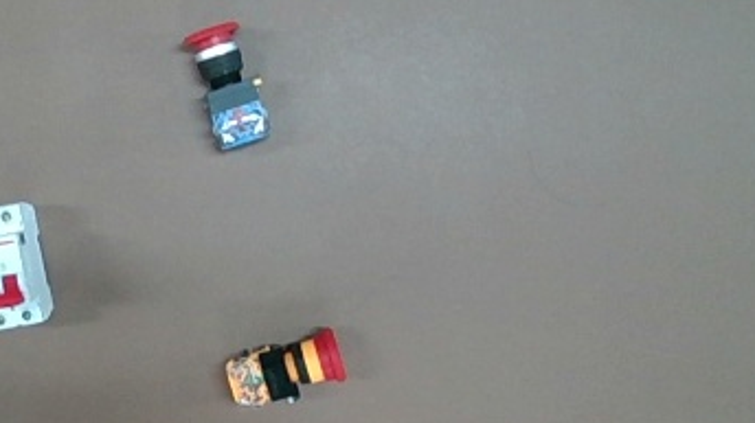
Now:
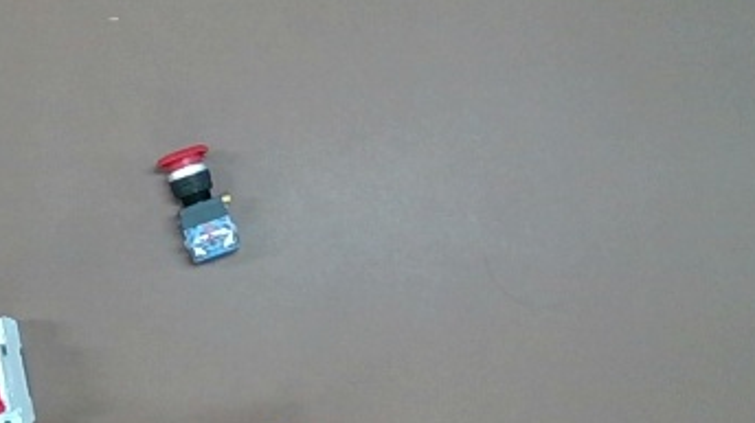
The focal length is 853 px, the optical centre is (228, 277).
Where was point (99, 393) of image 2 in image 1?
[120, 283]
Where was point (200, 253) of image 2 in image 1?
[228, 139]
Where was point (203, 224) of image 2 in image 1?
[232, 109]
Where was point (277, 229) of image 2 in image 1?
[310, 115]
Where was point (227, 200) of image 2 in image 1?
[258, 83]
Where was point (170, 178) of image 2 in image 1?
[197, 58]
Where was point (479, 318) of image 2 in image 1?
[517, 216]
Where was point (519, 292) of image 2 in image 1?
[561, 190]
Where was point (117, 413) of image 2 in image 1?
[138, 303]
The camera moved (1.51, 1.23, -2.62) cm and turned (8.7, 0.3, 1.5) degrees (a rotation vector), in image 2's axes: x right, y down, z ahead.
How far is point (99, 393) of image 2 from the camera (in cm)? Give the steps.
In image 1: (120, 283)
Lens distortion: small
Corrected for the turn = (120, 283) rotated by (-8.7, -0.3, -1.5) degrees = (116, 417)
Parallax in y = 417 - 393 = 24 px
Pixels from centre = 417 - 277 = 140 px
Depth = (focal length · move down - pixels from centre · move ahead) / parallax = (853 · 1.23 - 140 · (-2.62)) / 24 = (1049.19 - (-366.8)) / 24 = 1415.99 / 24 = 59.0 cm
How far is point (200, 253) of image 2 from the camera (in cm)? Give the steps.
In image 1: (228, 139)
Lens distortion: small
Corrected for the turn = (228, 139) rotated by (-8.7, -0.3, -1.5) degrees = (222, 270)
Parallax in x = 222 - 200 = 22 px
Pixels from centre = 222 - 228 = -6 px
Depth = (focal length · move right - pixels from centre · move ahead) / parallax = (853 · 1.51 - (-6) · (-2.62)) / 22 = (1288.03 - 15.72) / 22 = 1272.31 / 22 = 57.8 cm
